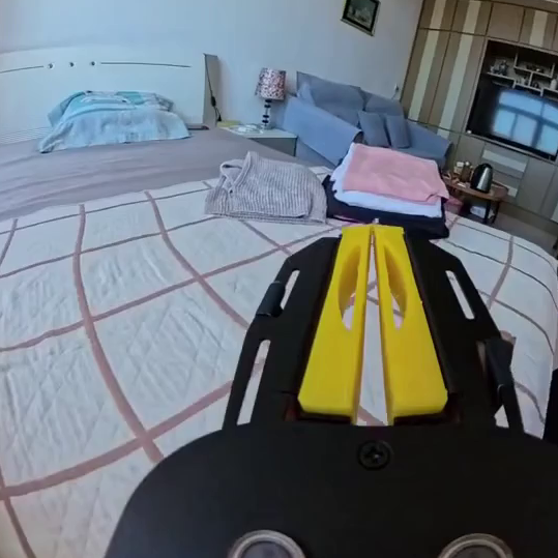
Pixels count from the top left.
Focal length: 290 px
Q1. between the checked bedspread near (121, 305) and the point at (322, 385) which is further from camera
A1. the checked bedspread near (121, 305)

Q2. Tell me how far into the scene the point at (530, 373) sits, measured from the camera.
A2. around 0.32 metres

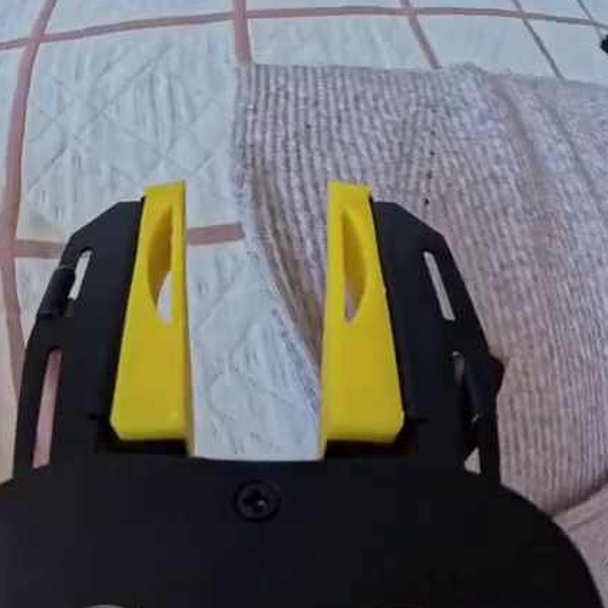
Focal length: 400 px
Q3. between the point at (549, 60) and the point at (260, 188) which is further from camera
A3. the point at (549, 60)

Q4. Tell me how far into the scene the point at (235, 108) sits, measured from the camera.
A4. around 0.28 metres

